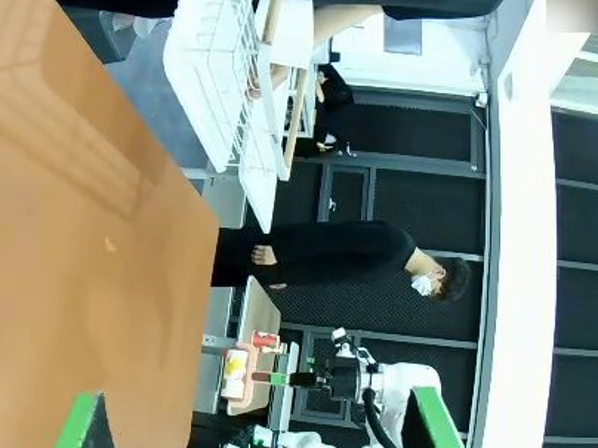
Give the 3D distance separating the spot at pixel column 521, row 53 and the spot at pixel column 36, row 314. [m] The spot at pixel column 521, row 53 and the spot at pixel column 36, row 314 are 3.45 m apart.
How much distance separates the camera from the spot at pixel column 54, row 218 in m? The camera is separated from the spot at pixel column 54, row 218 by 0.59 m.
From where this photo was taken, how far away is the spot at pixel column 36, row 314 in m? The depth of the spot at pixel column 36, row 314 is 0.56 m.
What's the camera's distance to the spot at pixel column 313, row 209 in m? The image puts the spot at pixel column 313, row 209 at a depth of 3.72 m.
